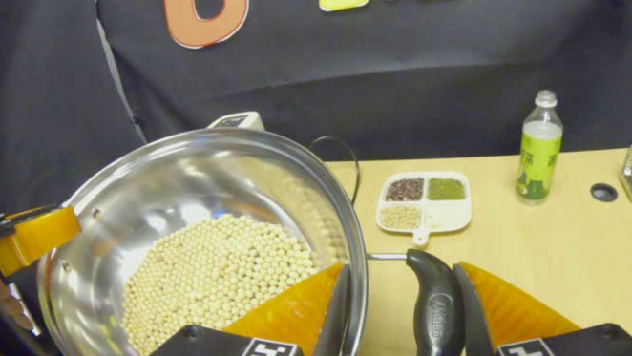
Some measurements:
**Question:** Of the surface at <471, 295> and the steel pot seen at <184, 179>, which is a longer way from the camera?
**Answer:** steel pot seen at <184, 179>

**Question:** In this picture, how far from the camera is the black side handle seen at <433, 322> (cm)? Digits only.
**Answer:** 10.0

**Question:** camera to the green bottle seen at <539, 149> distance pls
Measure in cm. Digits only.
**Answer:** 36.2

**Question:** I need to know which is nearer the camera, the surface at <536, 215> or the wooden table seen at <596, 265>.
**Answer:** wooden table seen at <596, 265>

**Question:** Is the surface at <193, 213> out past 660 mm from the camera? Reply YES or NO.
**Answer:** NO.

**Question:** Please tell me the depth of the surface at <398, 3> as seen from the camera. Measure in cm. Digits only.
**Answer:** 54.8

